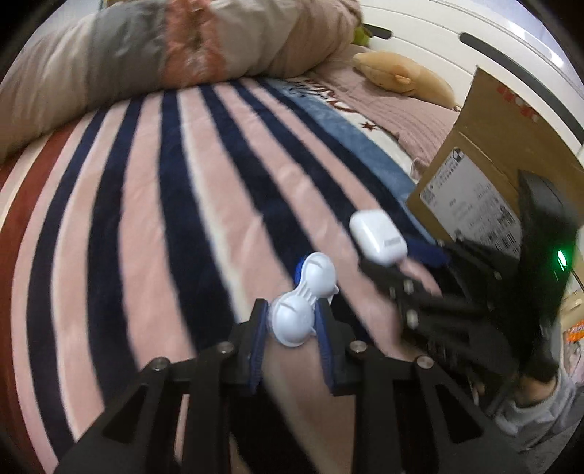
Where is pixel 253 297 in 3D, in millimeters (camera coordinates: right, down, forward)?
(-23, 30, 130)

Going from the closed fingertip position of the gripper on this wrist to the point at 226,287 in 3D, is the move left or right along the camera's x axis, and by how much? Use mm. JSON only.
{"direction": "left", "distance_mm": 39}

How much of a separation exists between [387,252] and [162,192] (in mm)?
186

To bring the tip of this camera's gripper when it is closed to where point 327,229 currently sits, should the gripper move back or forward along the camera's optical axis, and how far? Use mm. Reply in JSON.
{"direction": "forward", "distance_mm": 46}

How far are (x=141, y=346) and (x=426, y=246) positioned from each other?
219 millimetres

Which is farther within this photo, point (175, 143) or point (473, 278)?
point (175, 143)

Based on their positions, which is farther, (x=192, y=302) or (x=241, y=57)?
(x=241, y=57)

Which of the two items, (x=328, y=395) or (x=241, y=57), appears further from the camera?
(x=241, y=57)

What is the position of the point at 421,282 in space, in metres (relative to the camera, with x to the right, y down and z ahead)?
(0.089, 0.025, 0.133)

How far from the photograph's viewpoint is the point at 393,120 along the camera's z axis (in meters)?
0.32

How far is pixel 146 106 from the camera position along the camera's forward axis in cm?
25.8

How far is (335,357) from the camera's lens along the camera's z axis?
0.07 metres

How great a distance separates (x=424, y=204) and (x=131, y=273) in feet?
0.87

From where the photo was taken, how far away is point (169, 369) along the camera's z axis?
63mm

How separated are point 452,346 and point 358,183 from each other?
185 millimetres

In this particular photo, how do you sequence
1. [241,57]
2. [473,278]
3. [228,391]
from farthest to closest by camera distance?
[241,57] → [473,278] → [228,391]

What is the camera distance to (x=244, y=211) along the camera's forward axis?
0.547 ft

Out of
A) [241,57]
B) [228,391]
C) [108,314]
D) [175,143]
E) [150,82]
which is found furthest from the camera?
[241,57]

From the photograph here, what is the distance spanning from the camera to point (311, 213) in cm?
18.2

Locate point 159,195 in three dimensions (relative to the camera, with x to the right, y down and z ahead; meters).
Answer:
(-0.108, -0.042, 0.157)

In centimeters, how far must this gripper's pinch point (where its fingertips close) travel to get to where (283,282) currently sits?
1.7

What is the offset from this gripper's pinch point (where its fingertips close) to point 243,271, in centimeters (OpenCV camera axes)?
(-3.0, -1.9, 0.8)

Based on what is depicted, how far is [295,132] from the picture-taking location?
0.27 metres

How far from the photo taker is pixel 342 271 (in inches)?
6.17

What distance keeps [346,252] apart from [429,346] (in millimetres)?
93

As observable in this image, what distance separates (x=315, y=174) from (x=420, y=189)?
0.11 metres

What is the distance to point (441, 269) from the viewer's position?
0.18m
